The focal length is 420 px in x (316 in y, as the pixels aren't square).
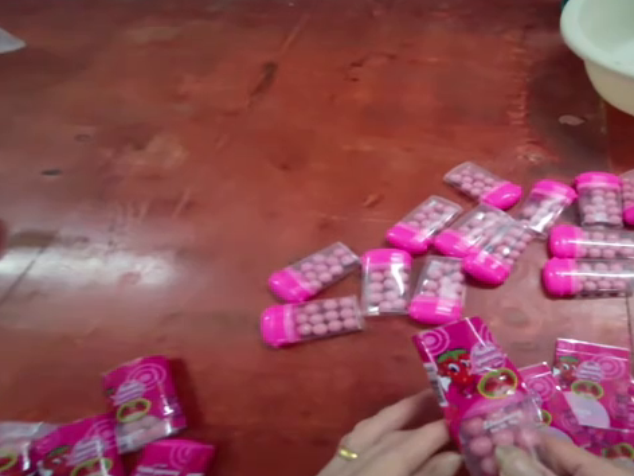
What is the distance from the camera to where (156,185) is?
48.4 centimetres

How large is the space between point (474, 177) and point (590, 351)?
0.218 metres

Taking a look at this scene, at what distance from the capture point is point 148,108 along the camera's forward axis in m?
0.568

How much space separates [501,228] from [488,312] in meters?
0.094

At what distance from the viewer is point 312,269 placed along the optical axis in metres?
0.358

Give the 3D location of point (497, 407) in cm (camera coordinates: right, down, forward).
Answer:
(7.8, 10.1, 17.2)

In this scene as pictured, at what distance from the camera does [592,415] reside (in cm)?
23.5

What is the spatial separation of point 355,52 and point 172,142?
0.260 metres

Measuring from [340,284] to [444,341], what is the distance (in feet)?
0.551

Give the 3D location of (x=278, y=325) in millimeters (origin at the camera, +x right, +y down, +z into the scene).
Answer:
(-23, 84, 327)

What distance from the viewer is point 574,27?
339 millimetres

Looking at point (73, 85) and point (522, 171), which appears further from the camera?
point (73, 85)

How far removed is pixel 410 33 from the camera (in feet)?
1.798

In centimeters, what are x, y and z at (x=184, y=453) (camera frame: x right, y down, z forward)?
(-7.5, 17.5, 29.7)

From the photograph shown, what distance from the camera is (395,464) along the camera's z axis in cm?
16.4

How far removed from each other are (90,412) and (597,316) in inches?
14.66

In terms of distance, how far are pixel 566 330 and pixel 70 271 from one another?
418 millimetres

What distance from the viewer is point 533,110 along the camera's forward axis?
410 millimetres

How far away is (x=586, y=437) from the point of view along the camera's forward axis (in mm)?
229
